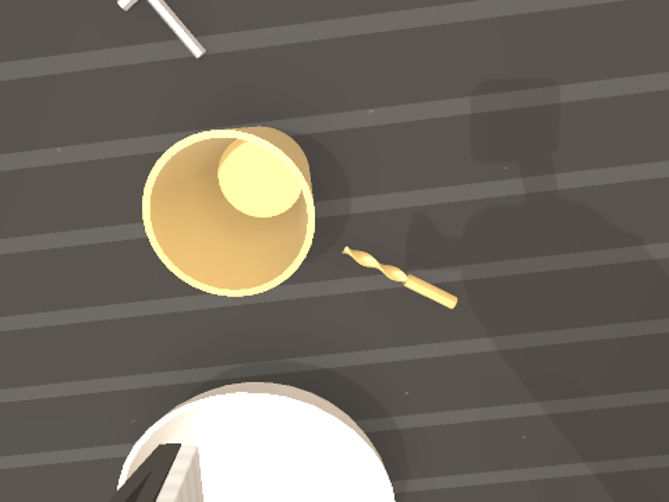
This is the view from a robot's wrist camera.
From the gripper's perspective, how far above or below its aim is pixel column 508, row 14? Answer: 52 mm up
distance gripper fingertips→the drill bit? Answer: 287 mm
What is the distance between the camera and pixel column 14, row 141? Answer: 360 mm
